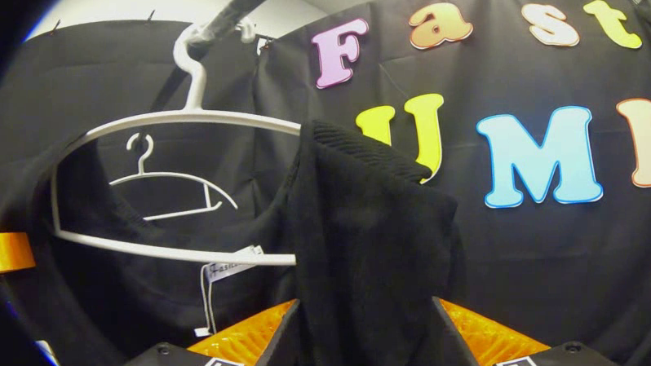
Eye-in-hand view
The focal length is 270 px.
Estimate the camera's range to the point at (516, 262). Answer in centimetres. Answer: roughly 53.0 cm
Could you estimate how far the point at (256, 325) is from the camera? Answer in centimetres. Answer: roughly 11.4 cm
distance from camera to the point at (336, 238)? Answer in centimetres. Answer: roughly 16.2 cm
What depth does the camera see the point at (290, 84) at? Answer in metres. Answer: roughly 1.071 m
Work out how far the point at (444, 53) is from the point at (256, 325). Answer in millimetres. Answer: roughly 883 mm
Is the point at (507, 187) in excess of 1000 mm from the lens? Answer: no
